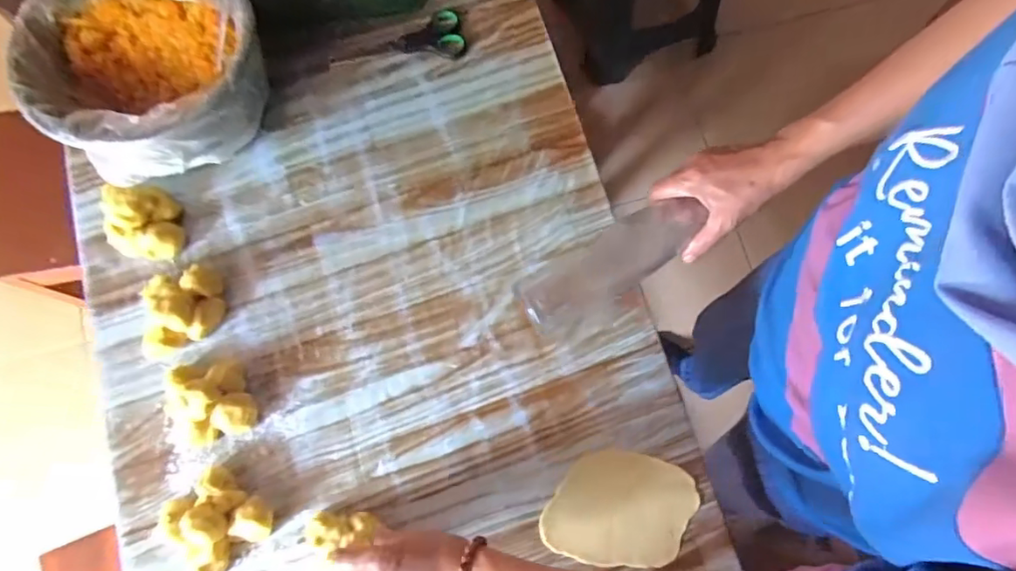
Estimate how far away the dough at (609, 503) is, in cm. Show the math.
Endpoints: (541, 510), (698, 510)
True size: about 15.9 cm
Apparent size = 698 - 541 = 157 px
Focal length: about 550 px
Depth = focal length * true size / apparent size = 550 * 15.9 / 157 = 55.7 cm
